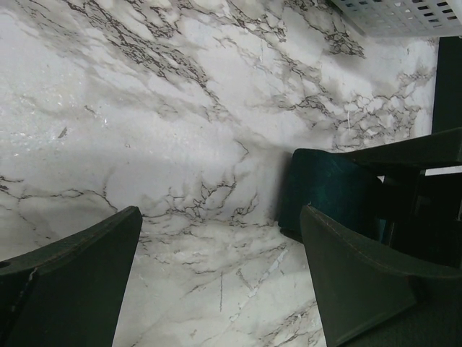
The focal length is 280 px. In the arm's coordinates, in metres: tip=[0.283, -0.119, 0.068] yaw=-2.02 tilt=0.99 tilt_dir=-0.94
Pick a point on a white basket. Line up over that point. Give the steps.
White basket: at (382, 18)
Spot straight below the gripper: (176, 201)
Gap right in the image ≈ 0.182 m
Gap up in the image ≈ 0.157 m
Image right, in the arm's axes = (cos(yaw), sin(yaw)) = (cos(-2.02), sin(-2.02)) = (-0.434, -0.901)
Image up, in the arm's axes = (-sin(yaw), cos(yaw)) = (0.901, -0.434)
Move = gap right × image right + gap up × image up = 0.182 × (-0.434, -0.901) + 0.157 × (0.901, -0.434) = (0.062, -0.232) m
Target = tip + move = (0.283, -0.119) + (0.062, -0.232) = (0.345, -0.351) m
Distance to move = √(0.062² + (-0.232)²) = 0.240 m
Already lined up (within 0.02 m)? 0.240 ≥ 0.02, so no
